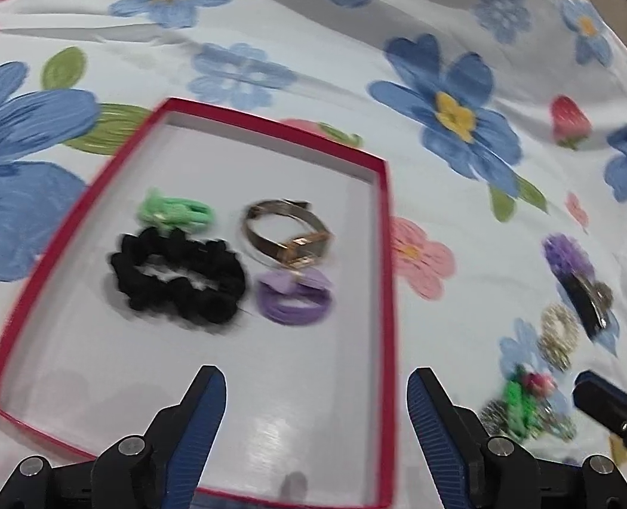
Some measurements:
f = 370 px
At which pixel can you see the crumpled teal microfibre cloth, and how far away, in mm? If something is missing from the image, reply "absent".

absent

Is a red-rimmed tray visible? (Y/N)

Y

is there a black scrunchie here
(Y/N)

Y

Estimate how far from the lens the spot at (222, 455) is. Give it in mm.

165 millimetres

